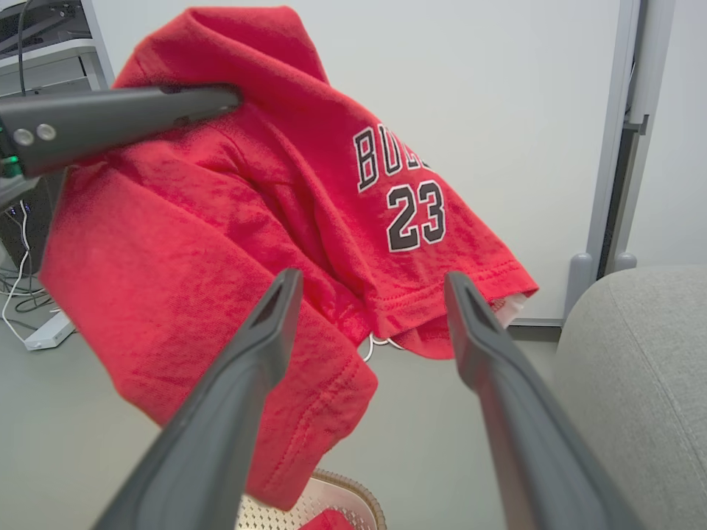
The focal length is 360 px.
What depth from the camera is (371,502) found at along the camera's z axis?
411mm

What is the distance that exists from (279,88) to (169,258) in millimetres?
78

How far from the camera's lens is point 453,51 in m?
0.60

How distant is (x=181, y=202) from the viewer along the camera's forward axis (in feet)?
0.45

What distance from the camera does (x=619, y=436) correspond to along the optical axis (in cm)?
29.7

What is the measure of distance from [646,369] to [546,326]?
62.1 cm

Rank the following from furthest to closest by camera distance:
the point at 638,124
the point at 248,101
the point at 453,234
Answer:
the point at 638,124 > the point at 453,234 > the point at 248,101

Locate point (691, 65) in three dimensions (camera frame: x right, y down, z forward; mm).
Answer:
(537, -320, 512)

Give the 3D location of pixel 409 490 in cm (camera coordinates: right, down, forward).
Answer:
(9.0, 36.7, 57.6)

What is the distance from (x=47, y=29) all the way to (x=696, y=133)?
4.591 ft

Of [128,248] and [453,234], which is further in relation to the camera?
[453,234]

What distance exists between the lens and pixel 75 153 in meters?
0.12

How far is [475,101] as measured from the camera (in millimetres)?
626

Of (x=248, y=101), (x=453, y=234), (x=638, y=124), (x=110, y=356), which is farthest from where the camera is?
(x=638, y=124)

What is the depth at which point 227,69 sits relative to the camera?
137 mm

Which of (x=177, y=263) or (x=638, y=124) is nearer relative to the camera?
(x=177, y=263)

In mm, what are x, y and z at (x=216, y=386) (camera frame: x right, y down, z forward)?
(-27, 24, 71)

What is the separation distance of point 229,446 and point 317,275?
0.318 feet

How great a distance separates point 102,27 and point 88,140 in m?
0.89

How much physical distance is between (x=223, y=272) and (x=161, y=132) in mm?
57

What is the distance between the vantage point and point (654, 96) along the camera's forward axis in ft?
1.79

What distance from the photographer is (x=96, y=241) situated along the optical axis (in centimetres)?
13.4
